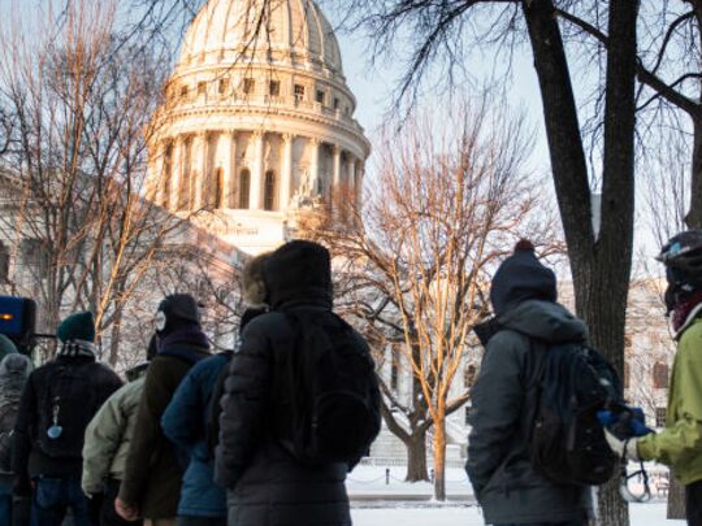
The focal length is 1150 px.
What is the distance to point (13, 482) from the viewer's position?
740 cm

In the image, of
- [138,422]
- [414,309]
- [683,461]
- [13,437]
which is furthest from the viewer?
[414,309]

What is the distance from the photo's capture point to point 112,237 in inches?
1091

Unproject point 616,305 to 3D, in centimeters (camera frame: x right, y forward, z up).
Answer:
(208, 889, -33)

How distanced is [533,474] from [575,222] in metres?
4.93

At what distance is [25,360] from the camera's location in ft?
26.8

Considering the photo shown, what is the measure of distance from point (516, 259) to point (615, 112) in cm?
470

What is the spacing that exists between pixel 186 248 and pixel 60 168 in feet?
24.3

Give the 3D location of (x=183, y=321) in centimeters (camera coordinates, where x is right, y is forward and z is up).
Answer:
(-84, 594, -30)

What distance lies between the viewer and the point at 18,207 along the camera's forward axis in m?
27.2

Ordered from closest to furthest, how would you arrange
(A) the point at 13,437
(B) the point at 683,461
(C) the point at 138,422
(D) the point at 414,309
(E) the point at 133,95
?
(B) the point at 683,461
(C) the point at 138,422
(A) the point at 13,437
(E) the point at 133,95
(D) the point at 414,309

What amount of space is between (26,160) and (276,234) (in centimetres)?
5478

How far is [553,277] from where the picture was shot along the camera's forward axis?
4.59 m

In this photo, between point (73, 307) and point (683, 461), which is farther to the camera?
point (73, 307)

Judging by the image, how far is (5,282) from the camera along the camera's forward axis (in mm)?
28417

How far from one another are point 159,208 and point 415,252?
7.36 meters

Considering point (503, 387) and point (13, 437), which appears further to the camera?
point (13, 437)

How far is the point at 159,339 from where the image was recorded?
5.91 metres

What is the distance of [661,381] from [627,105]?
126ft

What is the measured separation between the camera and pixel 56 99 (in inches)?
1030

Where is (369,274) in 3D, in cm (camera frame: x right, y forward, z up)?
(61, 3634, -38)

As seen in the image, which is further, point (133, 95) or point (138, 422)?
point (133, 95)

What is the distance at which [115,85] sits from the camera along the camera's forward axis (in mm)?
25753
